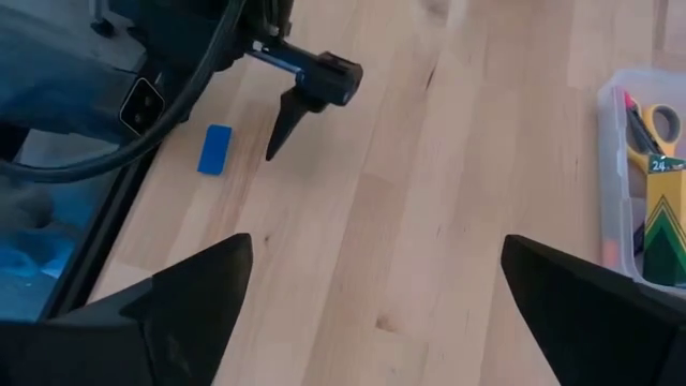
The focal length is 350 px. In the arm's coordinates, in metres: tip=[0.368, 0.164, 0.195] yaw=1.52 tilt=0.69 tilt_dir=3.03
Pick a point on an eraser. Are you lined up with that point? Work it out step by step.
Eraser: pixel (218, 138)
Where the gripper would land, going straight down: (341, 289)
Gap right in the image ≈ -0.119 m
Gap up in the image ≈ 0.136 m
Image right, in the arm's axes = (cos(yaw), sin(yaw)) = (cos(1.52), sin(1.52)) = (0.051, 0.999)
Image up, in the arm's axes = (-sin(yaw), cos(yaw)) = (-0.999, 0.051)
Move = gap right · image right + gap up · image up = -0.119 · (0.051, 0.999) + 0.136 · (-0.999, 0.051) = (-0.142, -0.112) m
Goal = tip + move = (0.368, 0.164) + (-0.142, -0.112) = (0.226, 0.052) m
Length of the move = √((-0.142)² + (-0.112)²) = 0.181 m
Lined up (within 0.02 m)? 0.181 ≥ 0.02, so no
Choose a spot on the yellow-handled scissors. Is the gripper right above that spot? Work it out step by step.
Yellow-handled scissors: pixel (658, 114)
Where the gripper would land, going straight down: (341, 289)
Gap right in the image ≈ 0.338 m
Gap up in the image ≈ 0.182 m
Image right, in the arm's axes = (cos(yaw), sin(yaw)) = (cos(1.52), sin(1.52)) = (0.051, 0.999)
Image up, in the arm's axes = (-sin(yaw), cos(yaw)) = (-0.999, 0.051)
Move = gap right · image right + gap up · image up = 0.338 · (0.051, 0.999) + 0.182 · (-0.999, 0.051) = (-0.165, 0.347) m
Goal = tip + move = (0.368, 0.164) + (-0.165, 0.347) = (0.203, 0.511) m
Length of the move = √((-0.165)² + 0.347²) = 0.384 m
Lined up (within 0.02 m)? 0.384 ≥ 0.02, so no
